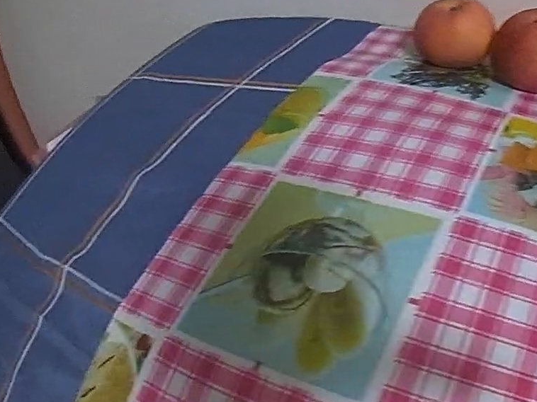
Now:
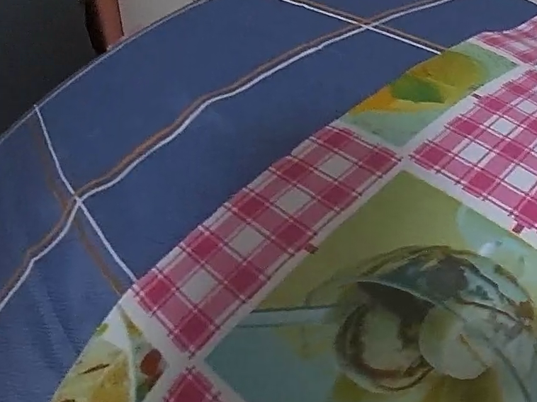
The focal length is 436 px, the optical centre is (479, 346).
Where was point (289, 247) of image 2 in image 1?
[215, 249]
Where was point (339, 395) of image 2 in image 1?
[260, 321]
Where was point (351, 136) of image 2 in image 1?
[241, 169]
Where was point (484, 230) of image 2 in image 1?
[336, 201]
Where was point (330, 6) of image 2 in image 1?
[209, 77]
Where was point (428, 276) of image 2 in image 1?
[303, 239]
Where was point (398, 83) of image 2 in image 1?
[267, 123]
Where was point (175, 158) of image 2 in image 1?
[127, 219]
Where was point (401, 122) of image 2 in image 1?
[272, 149]
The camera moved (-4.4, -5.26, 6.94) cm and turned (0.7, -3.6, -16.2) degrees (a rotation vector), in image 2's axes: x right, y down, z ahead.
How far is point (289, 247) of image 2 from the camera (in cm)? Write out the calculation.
In image 1: (215, 249)
Lens distortion: too large to triangulate
Depth ≈ 14.8 cm
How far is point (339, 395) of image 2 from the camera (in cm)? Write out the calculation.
In image 1: (260, 321)
Lens distortion: too large to triangulate
Depth ≈ 13.0 cm
